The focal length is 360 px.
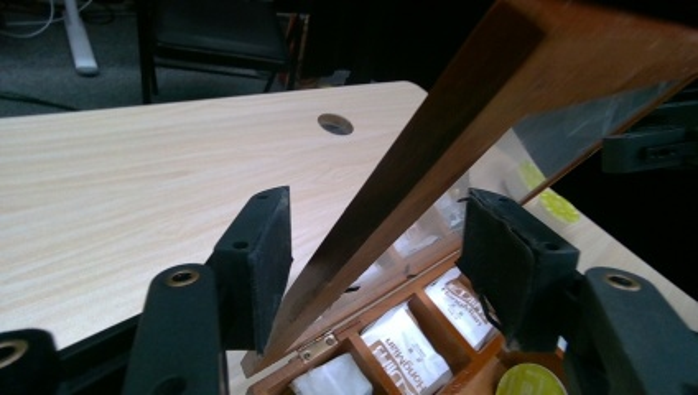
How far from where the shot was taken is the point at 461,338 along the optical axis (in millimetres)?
238

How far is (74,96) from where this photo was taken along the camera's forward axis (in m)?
1.225

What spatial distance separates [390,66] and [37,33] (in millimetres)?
1418

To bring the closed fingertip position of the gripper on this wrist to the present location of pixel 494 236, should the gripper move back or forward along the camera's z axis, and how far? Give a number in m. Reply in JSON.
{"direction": "back", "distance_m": 0.033}

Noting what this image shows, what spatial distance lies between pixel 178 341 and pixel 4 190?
31.9 centimetres

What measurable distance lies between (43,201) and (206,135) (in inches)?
6.06

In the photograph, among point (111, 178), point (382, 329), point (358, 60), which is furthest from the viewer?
point (358, 60)

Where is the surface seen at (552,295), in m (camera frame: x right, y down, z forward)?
(0.039, 0.019, 0.069)

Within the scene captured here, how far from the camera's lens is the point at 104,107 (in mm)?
1233

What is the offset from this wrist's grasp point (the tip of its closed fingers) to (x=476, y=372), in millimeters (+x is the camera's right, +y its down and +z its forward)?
(70, 102, 109)

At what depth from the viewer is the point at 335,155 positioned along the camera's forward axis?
0.427 meters

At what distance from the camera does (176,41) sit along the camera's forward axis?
93.2 cm

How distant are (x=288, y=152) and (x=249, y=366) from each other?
10.13 inches

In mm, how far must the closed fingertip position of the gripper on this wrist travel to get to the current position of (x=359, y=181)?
294

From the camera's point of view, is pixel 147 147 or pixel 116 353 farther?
pixel 147 147

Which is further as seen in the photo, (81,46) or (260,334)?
(81,46)

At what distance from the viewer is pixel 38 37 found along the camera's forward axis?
138.8cm

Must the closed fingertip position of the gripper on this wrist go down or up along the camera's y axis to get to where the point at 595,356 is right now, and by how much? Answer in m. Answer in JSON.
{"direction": "down", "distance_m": 0.019}

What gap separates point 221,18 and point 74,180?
95.8 centimetres

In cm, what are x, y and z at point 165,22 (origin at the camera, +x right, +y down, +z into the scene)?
(-49.6, -47.5, 95.9)

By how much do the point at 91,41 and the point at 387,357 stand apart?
1.822 metres

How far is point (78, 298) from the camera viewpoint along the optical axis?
0.753 feet

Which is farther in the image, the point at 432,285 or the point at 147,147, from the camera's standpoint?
the point at 147,147

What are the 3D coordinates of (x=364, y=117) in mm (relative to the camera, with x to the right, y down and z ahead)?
(22, -115, 513)

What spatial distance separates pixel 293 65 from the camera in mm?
1152

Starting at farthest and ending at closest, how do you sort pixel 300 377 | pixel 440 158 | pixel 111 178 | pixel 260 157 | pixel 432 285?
pixel 260 157 > pixel 111 178 > pixel 432 285 > pixel 300 377 > pixel 440 158

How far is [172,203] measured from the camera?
30.5 cm
